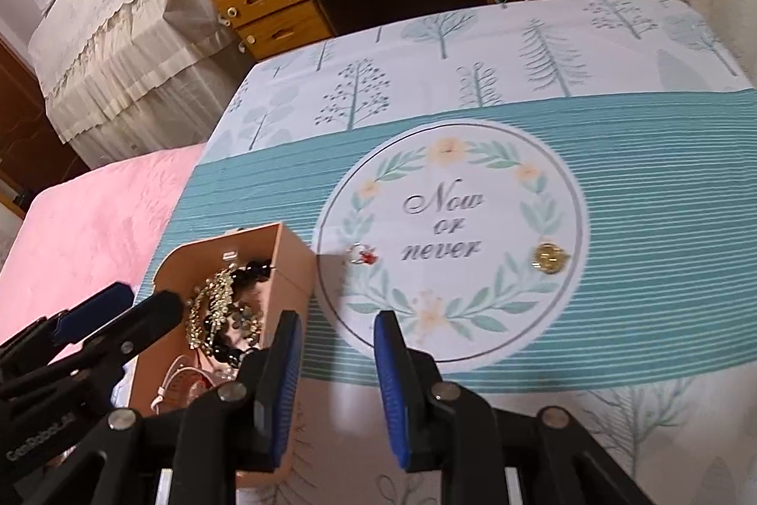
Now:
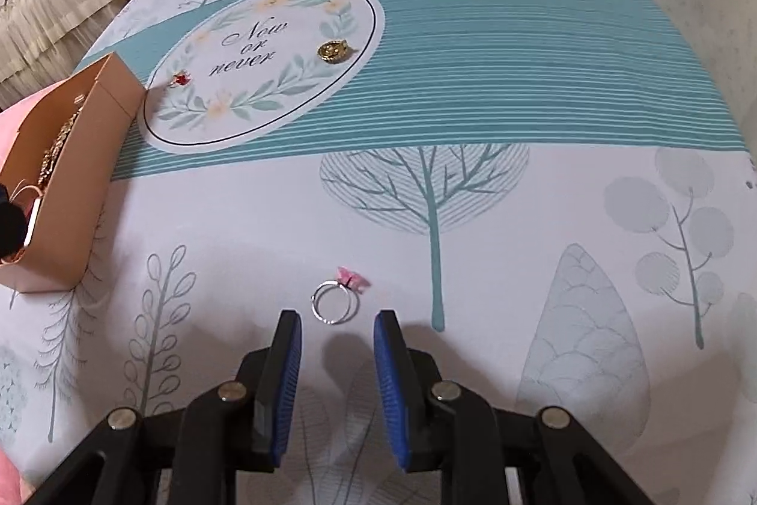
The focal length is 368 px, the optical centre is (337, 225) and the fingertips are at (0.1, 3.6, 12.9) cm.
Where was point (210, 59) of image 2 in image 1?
[396, 232]
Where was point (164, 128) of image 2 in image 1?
[361, 324]
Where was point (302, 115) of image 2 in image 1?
[530, 343]
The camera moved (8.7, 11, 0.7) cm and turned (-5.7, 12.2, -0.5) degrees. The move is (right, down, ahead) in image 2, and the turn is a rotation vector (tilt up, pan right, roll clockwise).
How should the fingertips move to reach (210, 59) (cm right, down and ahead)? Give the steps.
Match in image 1: (396, 232)
Lens distortion: too large to triangulate
Estimated depth ≈ 25.9 cm
Right of the camera ≈ -10.1 cm
Down from the camera ≈ -13.2 cm
From the fingertips = (right, down, depth) - fingertips = (-10.1, -13.2, 25.9) - (0.1, 3.6, 12.9) = (-10.2, -16.8, 13.0) cm
If I closed now, would that point be between the fingertips? no
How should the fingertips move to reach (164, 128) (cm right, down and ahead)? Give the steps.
Match in image 1: (361, 324)
Lens distortion: too large to triangulate
Estimated depth ≈ 23.2 cm
Right of the camera ≈ -12.1 cm
Down from the camera ≈ -6.8 cm
From the fingertips = (right, down, depth) - fingertips = (-12.1, -6.8, 23.2) - (0.1, 3.6, 12.9) = (-12.2, -10.4, 10.3) cm
If I closed now, would that point be between the fingertips? no
